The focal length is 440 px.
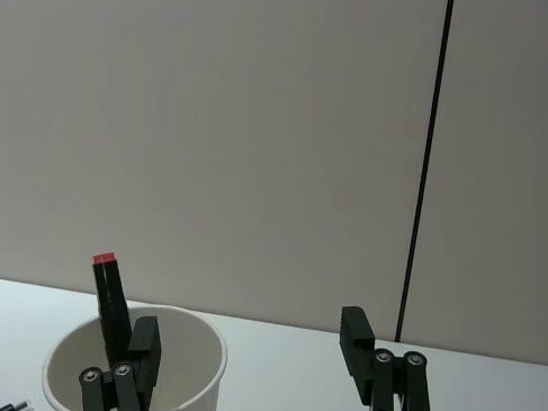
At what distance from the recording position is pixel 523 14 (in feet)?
1.006

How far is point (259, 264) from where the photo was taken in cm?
41.9

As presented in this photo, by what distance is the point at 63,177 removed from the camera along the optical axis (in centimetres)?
42.7

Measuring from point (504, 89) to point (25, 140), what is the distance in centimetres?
42.3

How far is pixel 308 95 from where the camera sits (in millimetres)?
354

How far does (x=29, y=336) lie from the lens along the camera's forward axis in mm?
400

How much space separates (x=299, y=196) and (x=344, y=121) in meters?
0.075

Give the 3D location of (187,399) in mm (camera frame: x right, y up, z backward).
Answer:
(-51, -115, -261)

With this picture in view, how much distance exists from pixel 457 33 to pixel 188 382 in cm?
29.5

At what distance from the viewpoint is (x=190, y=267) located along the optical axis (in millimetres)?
435

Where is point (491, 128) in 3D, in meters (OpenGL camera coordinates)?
(0.160, 0.057, -0.337)

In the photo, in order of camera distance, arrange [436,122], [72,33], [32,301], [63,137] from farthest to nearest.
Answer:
[32,301]
[63,137]
[72,33]
[436,122]

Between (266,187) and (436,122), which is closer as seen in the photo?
(436,122)

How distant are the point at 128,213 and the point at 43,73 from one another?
0.499ft

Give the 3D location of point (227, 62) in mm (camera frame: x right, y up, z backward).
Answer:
(-38, 117, -357)

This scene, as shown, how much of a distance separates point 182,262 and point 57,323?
135 mm

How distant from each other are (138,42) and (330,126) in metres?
0.176

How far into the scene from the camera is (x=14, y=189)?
44.4cm

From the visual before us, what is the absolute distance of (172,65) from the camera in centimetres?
36.6

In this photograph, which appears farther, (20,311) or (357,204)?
(20,311)

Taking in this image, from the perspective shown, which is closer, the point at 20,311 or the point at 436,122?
the point at 436,122

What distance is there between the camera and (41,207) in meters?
0.445

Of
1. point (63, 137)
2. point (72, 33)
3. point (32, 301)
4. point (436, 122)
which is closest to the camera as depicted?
point (436, 122)
